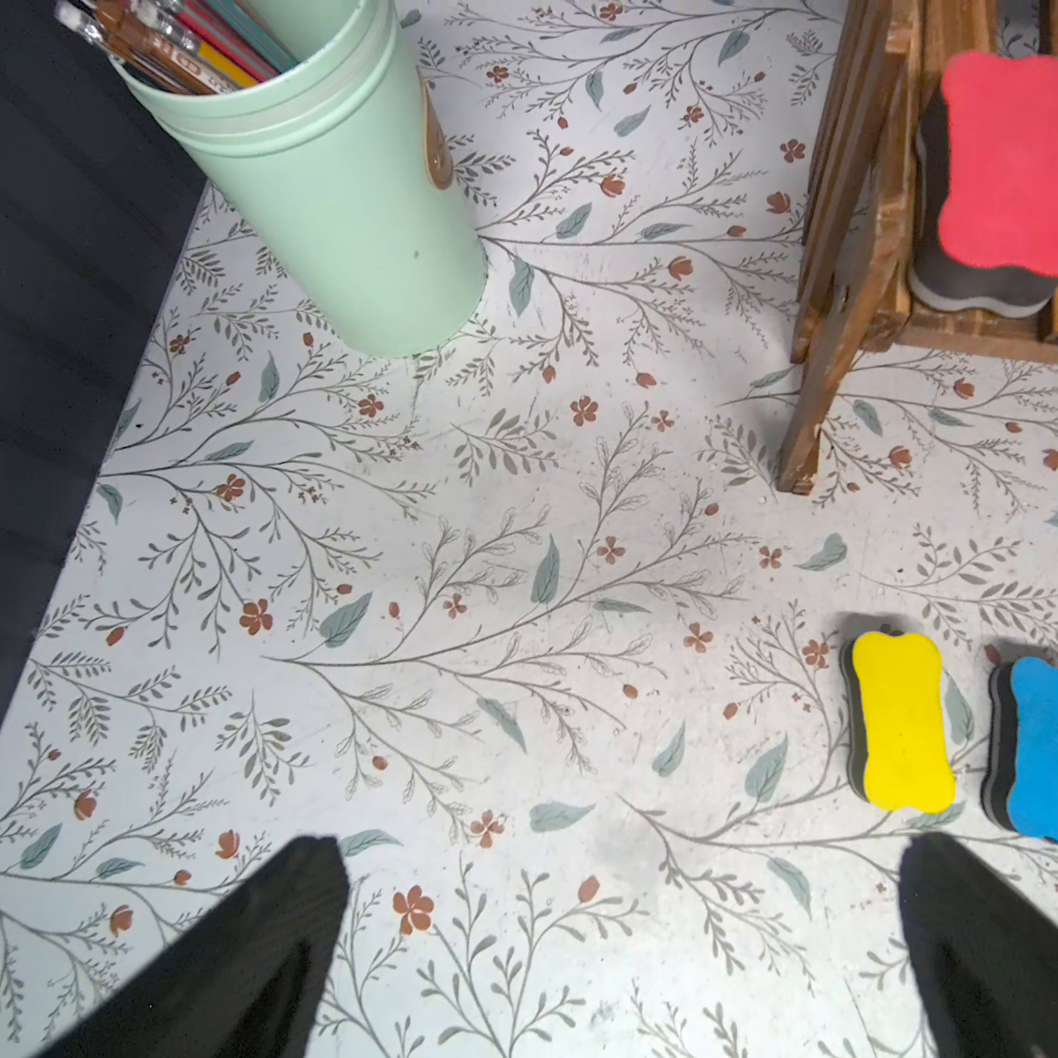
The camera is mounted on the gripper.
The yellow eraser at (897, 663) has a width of 0.034 meters.
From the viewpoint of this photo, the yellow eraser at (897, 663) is 0.268 meters away.
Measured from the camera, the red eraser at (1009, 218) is 0.155 meters away.
